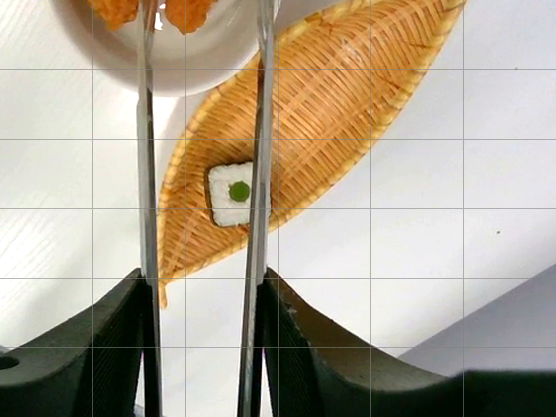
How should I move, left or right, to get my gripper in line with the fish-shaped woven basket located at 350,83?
Right
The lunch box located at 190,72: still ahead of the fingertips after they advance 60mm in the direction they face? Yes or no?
Yes
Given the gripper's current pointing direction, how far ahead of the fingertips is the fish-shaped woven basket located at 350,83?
163mm
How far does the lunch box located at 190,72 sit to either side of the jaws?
8mm to the left
